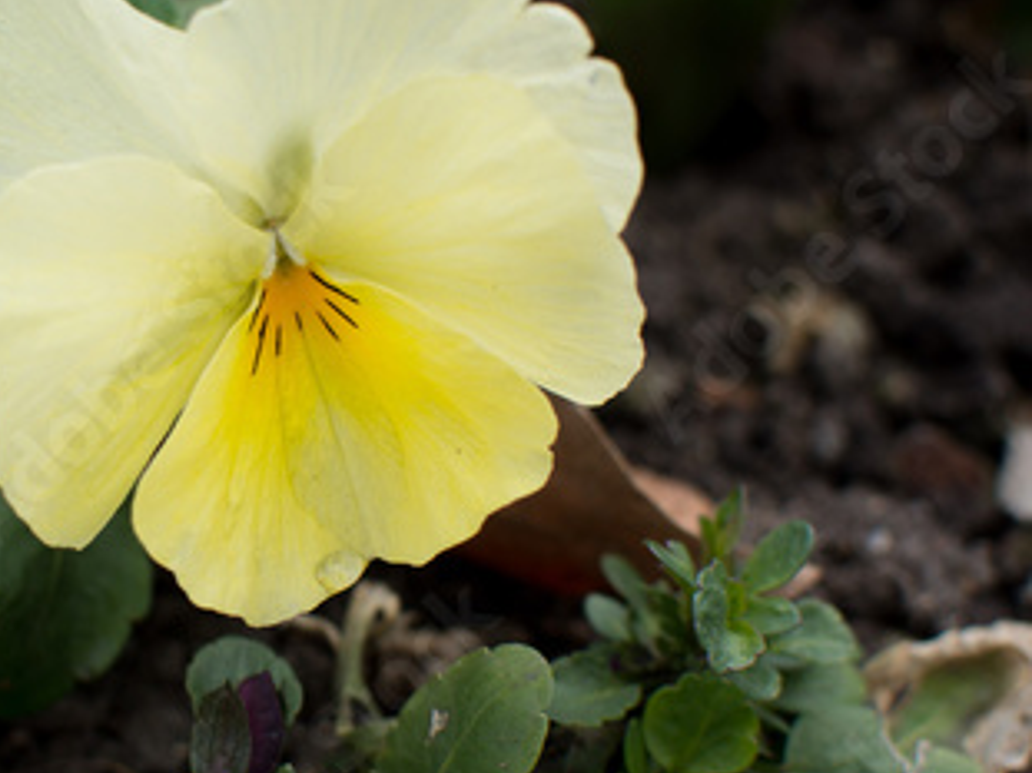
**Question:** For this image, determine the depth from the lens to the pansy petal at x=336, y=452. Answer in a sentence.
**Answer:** It's roughly 200 mm from the lens.

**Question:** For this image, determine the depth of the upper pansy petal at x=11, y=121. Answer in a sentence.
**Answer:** It's roughly 195 mm from the lens.

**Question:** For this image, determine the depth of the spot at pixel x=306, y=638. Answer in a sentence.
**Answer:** It's roughly 251 mm from the lens.

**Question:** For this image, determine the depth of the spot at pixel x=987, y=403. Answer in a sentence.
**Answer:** It's roughly 298 mm from the lens.

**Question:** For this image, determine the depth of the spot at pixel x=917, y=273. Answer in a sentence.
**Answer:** It's roughly 313 mm from the lens.

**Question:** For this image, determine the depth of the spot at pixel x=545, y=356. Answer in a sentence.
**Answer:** It's roughly 194 mm from the lens.

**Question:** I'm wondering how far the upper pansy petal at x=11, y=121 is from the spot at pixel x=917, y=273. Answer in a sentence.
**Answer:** I get 157 mm.

